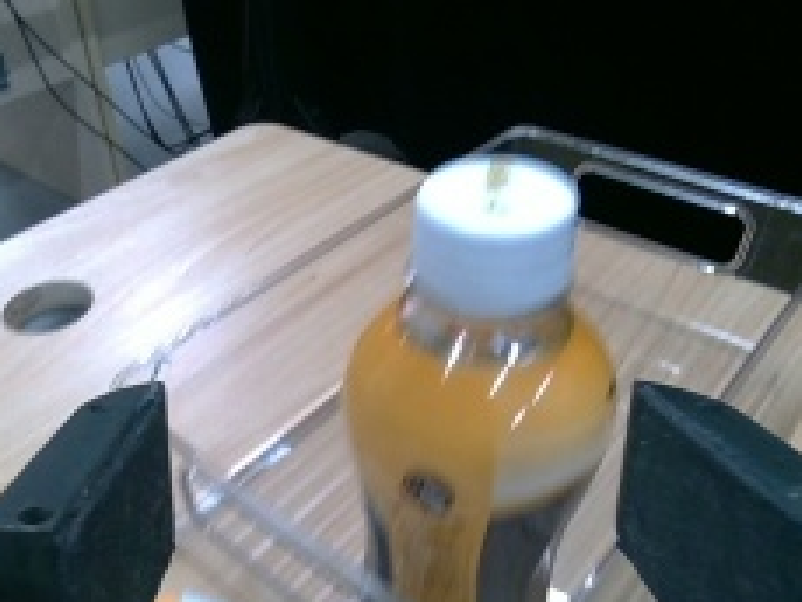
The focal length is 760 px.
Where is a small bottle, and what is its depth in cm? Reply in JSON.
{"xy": [481, 390], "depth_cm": 14.5}
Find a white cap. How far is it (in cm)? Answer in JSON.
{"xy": [495, 201], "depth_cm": 13.8}
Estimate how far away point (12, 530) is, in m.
0.067
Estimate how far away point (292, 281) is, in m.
0.423
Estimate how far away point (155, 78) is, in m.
1.688
